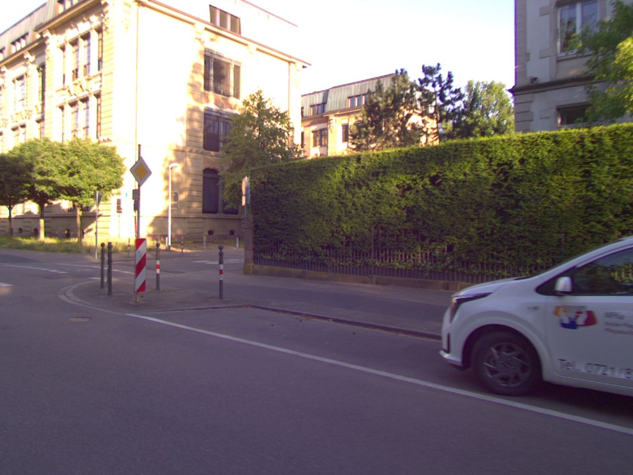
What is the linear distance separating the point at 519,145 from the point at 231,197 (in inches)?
1016

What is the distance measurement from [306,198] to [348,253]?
193 centimetres

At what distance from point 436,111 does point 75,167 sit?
57.3ft

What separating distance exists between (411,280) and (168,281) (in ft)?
17.9

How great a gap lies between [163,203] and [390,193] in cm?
2625

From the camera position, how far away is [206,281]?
11248 millimetres

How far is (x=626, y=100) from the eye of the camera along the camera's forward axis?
11233 millimetres

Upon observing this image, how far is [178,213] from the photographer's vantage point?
3582cm

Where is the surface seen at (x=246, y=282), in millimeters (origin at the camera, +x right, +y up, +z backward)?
(-1558, -963, -10923)

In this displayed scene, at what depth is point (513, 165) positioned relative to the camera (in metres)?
11.4

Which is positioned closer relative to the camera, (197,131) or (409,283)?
(409,283)

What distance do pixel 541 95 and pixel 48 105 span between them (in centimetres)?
3563

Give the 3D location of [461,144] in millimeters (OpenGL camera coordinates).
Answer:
(3155, 1978, -10975)

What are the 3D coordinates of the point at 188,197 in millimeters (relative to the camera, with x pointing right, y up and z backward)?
(-9614, 2893, -36217)

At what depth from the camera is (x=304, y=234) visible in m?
13.6

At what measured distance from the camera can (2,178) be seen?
29677 millimetres

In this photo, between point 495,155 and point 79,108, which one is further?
point 79,108

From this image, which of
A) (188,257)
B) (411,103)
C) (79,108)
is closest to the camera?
(411,103)

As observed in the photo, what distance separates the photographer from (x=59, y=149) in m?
22.8

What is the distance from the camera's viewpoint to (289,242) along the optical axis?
1418 cm

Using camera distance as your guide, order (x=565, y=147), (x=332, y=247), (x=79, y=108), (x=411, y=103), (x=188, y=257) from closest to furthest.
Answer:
(x=565, y=147)
(x=332, y=247)
(x=411, y=103)
(x=188, y=257)
(x=79, y=108)

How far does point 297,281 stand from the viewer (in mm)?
11017

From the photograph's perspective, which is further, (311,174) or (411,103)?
(411,103)
